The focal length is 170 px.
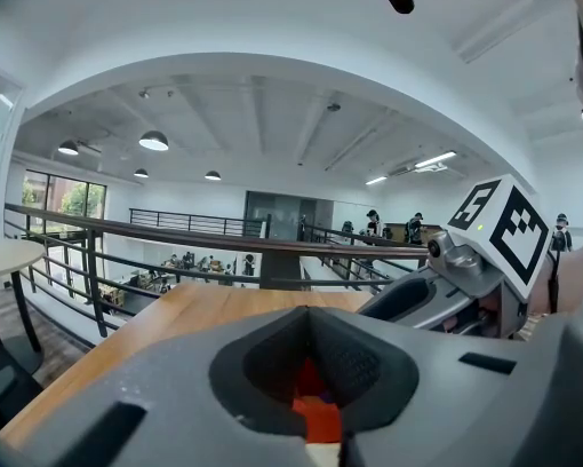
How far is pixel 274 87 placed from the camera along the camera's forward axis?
268.4 centimetres

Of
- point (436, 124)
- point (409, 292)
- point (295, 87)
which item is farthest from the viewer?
point (295, 87)

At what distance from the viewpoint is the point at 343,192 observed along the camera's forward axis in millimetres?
6656

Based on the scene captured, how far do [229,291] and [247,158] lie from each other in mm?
6287

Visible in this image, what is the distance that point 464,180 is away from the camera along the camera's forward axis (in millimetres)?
3356

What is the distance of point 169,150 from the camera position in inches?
208.08

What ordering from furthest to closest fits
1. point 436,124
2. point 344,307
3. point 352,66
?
point 436,124, point 352,66, point 344,307

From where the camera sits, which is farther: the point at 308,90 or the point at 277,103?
the point at 277,103

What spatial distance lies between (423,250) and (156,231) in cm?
181.6

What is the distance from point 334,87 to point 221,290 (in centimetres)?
151.8

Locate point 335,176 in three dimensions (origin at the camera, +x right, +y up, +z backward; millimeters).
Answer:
(1757, 2280, -6593)

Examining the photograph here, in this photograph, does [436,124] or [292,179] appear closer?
[436,124]

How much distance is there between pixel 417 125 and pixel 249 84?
136.18 inches

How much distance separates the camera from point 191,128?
4040 mm

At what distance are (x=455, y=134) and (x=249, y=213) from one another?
638.9 centimetres

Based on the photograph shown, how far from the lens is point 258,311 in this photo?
0.66m

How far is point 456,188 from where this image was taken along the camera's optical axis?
3.63 m

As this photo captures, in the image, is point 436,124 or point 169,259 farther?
point 169,259

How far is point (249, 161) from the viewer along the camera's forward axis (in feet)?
20.20

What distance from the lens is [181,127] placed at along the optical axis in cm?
393.1

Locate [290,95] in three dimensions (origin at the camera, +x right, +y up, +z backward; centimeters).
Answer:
(-5.7, 279.2, -292.6)

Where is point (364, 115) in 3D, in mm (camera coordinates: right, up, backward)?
(1514, 2517, -3018)

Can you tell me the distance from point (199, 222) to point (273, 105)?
4.92 metres
